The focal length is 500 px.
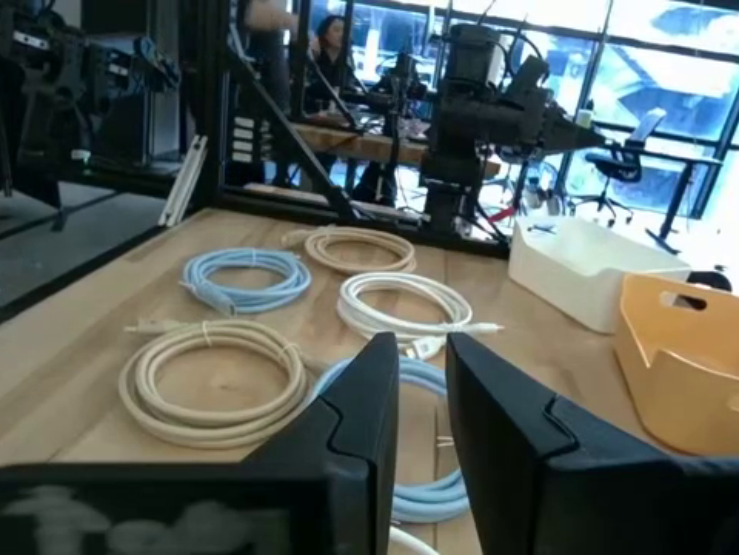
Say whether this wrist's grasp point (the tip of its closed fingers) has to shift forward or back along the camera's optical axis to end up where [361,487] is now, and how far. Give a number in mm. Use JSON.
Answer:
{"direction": "back", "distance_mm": 58}

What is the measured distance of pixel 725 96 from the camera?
12.102ft

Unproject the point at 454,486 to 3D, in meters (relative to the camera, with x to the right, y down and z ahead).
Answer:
(0.053, 0.128, 0.306)

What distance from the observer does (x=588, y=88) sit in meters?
3.947

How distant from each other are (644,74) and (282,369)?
437.5cm

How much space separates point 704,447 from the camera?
370mm

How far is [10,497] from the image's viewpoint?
1.34 inches

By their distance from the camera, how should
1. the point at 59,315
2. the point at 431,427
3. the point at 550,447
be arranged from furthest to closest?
the point at 59,315, the point at 431,427, the point at 550,447

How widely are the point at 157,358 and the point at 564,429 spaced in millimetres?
382

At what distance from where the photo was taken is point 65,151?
0.791 m

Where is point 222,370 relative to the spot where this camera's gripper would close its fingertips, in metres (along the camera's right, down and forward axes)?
(-0.132, 0.056, 0.296)

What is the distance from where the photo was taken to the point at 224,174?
78.4cm

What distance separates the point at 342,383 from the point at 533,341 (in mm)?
481

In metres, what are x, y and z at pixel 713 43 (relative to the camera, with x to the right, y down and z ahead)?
(2.574, -1.744, 3.621)

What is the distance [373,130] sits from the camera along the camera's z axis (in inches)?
73.31

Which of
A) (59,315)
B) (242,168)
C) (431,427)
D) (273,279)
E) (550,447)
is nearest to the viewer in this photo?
(550,447)

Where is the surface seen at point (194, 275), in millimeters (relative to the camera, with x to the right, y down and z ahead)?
(-177, -2, 515)

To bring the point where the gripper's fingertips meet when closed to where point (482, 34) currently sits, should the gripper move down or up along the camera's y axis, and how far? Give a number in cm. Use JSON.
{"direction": "up", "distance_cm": 31.2}

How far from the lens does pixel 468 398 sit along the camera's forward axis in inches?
3.45

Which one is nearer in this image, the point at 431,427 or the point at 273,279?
the point at 431,427

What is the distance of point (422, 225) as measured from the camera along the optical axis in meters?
0.784

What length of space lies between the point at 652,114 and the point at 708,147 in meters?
0.507

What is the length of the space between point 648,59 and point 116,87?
13.612 feet

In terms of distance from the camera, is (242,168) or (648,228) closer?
(242,168)

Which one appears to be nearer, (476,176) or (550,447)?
(550,447)

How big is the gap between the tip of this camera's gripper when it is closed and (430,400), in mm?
308

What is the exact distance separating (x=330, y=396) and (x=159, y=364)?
35.7 centimetres
